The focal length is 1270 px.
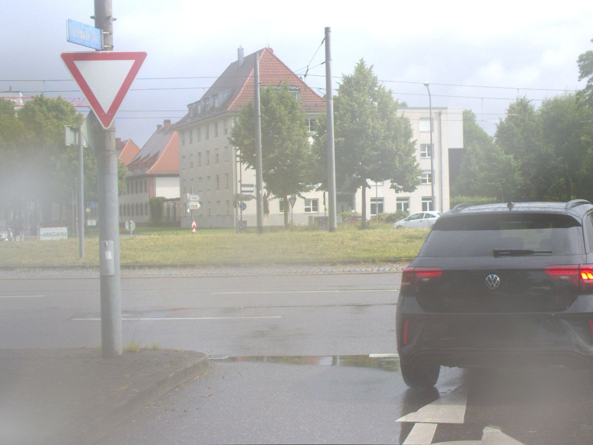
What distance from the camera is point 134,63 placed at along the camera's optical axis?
12082mm

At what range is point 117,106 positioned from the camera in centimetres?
1205

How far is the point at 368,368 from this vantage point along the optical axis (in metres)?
9.83

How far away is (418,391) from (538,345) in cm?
103

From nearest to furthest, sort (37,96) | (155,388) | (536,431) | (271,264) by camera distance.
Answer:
1. (536,431)
2. (155,388)
3. (37,96)
4. (271,264)

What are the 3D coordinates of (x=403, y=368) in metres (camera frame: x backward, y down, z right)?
(-9.82, 1.12, 0.83)

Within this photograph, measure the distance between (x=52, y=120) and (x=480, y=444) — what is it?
5724mm

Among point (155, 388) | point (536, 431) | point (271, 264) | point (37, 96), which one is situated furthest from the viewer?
point (271, 264)

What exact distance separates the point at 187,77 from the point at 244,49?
603 mm

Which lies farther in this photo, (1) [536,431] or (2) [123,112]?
(2) [123,112]

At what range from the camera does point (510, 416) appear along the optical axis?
30.8 feet

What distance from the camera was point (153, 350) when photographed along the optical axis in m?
12.9

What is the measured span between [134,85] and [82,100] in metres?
0.62

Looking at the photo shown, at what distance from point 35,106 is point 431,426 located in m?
5.26

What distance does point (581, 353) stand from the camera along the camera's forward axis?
9340 mm

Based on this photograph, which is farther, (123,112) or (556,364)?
(123,112)

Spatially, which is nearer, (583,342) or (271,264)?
(583,342)

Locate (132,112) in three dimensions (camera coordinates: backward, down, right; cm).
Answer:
(-1221, -104, -157)

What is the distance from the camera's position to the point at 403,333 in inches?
382

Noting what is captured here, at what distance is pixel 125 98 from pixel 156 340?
7.59 ft

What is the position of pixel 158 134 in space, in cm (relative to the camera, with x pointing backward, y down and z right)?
(-1211, -83, -132)

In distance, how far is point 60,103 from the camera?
12039 mm

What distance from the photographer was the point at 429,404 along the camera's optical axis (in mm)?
9591
